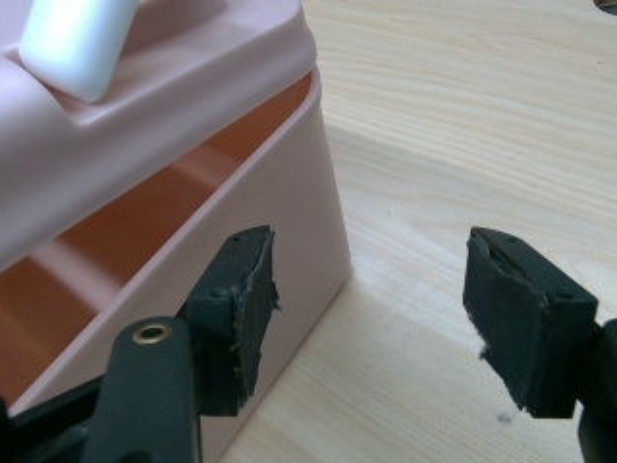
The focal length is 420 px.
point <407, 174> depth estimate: 11 in.
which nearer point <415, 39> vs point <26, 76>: Point <26, 76>.
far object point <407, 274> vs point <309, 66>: Point <407, 274>.
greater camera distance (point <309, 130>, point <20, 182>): Point <309, 130>.
